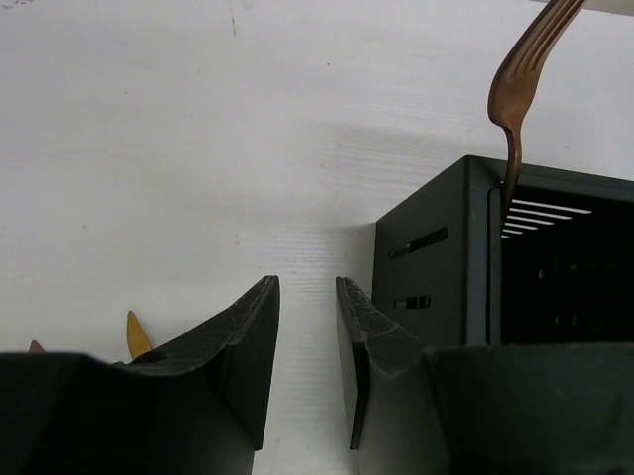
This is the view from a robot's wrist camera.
Query: At what distance from the camera does the point at (611,421) appear? Answer in a sentence.
Result: It's roughly 1.2 inches from the lens.
Query: Range to the fork @ (516,99)? Answer in a sentence.
Result: The fork @ (516,99) sits about 5.5 inches away.
Query: Need depth of the point at (23,455) from the camera. Tell me briefly.
Result: Depth: 1.1 inches.
Query: Which of the point at (605,55) or the point at (362,175) is the shorter distance from the camera? Answer in a sentence.
Result: The point at (362,175) is nearer.
Query: how far away is the point at (355,143) from the camera in this shot
Tell me briefly.
Result: 11.7 inches, roughly.
Query: The point at (457,117) — depth? Tell me briefly.
Result: Looks like 12.5 inches.
